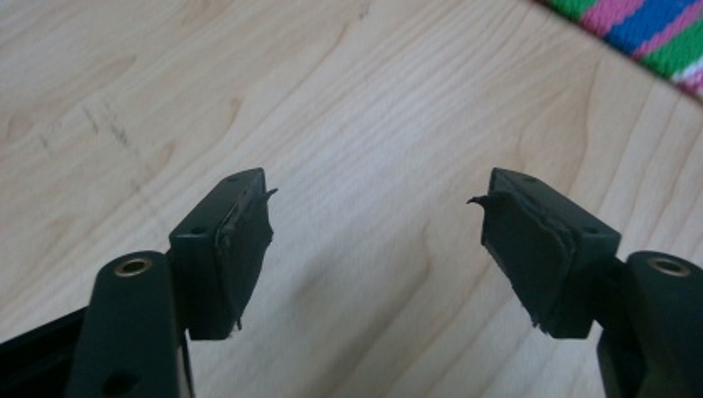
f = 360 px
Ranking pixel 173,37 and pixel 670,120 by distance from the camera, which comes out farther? pixel 173,37
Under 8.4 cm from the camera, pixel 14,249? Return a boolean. False
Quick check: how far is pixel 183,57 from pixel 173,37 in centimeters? 1.7
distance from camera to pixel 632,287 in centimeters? 6.3
